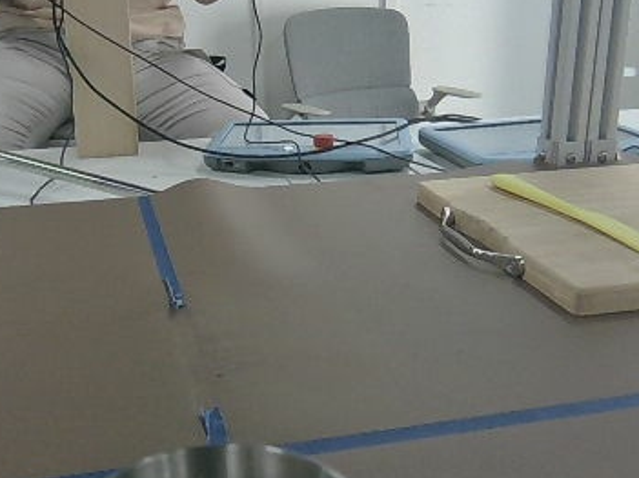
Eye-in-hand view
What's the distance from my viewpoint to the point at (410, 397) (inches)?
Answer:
15.6 inches
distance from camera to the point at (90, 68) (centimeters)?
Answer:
124.1 centimeters
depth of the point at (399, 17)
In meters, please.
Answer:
2.641 meters
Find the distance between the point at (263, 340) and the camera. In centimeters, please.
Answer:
45.0 centimeters
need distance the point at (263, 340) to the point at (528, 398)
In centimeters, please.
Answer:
13.8 centimeters
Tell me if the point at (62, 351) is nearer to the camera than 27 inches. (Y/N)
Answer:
Y
